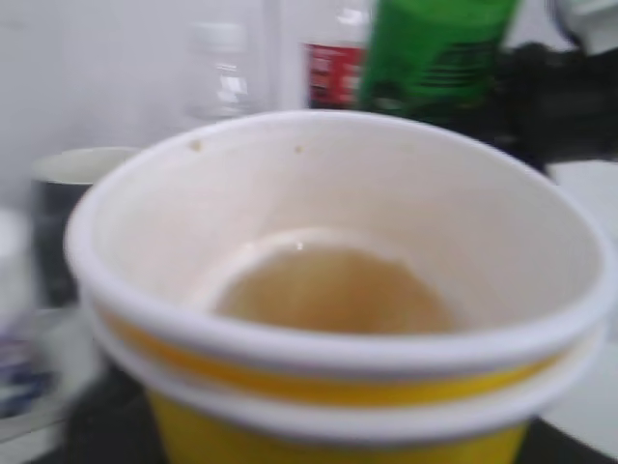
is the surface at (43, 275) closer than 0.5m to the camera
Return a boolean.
True
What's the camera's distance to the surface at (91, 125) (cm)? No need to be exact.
Its depth is about 39cm.
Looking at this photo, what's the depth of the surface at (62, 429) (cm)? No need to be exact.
Roughly 22cm from the viewpoint.
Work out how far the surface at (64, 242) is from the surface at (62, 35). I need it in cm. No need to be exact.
17cm or so.
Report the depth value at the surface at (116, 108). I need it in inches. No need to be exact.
Its depth is about 16in.
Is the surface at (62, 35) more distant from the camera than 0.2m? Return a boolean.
True
